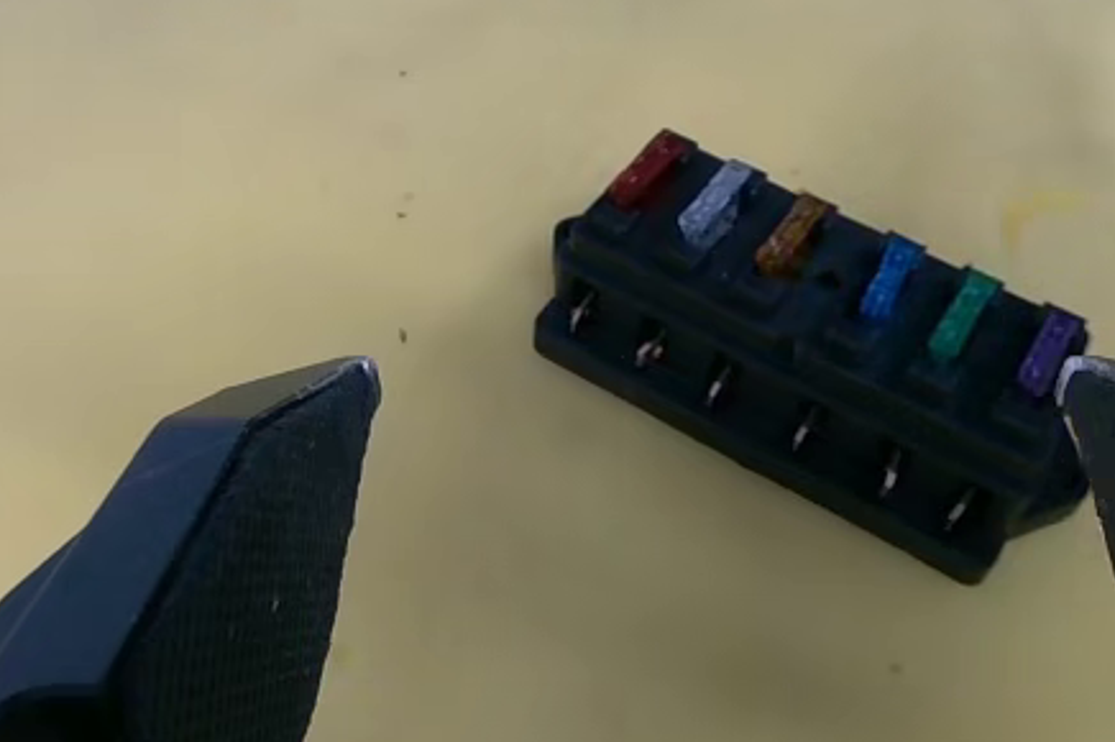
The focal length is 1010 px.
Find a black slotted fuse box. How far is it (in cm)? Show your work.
Pixel: (817, 354)
Opposite edges: (759, 472), (889, 230)
Apparent size = √((889 - 759)² + (472 - 230)²) = 275 px
Actual size ≈ 4.8 cm
Distance = focal length × actual size / apparent size = 1010 × 4.8 / 275 = 17.6 cm
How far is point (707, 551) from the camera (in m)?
0.17
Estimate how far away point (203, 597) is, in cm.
6.4
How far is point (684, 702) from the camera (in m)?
0.14
